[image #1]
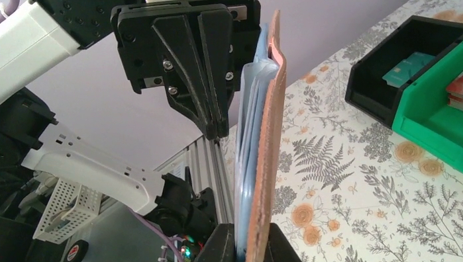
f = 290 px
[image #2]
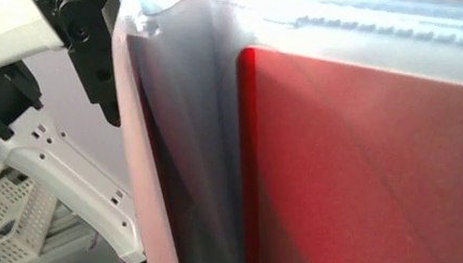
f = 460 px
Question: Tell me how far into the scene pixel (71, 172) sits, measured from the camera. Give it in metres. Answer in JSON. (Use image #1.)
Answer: {"value_m": 0.424}

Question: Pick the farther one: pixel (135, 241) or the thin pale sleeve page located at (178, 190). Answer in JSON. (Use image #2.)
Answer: {"value": "pixel (135, 241)"}

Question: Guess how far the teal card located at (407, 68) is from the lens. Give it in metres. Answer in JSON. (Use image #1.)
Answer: {"value_m": 0.496}

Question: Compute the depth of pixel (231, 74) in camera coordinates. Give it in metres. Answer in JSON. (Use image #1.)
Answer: {"value_m": 0.204}

